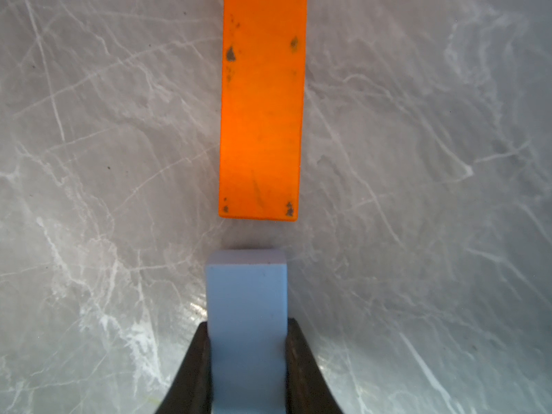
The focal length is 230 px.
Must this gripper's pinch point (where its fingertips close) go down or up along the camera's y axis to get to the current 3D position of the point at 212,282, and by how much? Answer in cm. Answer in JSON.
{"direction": "up", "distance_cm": 2.4}

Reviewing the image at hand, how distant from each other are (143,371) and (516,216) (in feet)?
0.548

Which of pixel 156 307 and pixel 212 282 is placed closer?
pixel 212 282

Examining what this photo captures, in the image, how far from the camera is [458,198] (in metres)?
0.099

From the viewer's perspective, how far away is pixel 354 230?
0.099 m

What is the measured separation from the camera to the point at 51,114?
0.299 feet

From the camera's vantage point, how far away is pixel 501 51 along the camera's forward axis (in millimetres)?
95

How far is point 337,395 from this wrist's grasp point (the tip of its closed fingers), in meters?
0.046

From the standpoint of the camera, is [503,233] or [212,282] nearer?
[212,282]

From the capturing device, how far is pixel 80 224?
0.095 metres

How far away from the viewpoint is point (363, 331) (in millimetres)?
102

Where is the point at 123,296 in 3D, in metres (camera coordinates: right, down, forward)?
(-0.069, 0.038, 0.099)

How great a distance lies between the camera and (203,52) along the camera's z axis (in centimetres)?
9.1

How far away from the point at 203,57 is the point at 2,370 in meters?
0.167

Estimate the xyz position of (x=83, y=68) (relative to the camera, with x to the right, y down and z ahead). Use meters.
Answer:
(-0.083, -0.056, 0.090)

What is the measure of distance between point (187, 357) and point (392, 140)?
0.104 m

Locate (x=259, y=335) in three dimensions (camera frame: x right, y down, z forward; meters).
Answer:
(-0.006, 0.042, 0.083)

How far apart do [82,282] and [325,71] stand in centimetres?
13.5

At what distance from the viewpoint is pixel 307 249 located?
99mm

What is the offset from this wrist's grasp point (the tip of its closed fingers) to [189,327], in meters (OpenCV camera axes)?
(-0.029, 0.001, 0.005)

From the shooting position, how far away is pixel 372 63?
0.094 metres

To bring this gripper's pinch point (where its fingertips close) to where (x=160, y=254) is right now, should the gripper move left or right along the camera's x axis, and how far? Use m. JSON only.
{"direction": "left", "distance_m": 0.041}

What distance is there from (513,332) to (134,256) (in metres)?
0.159
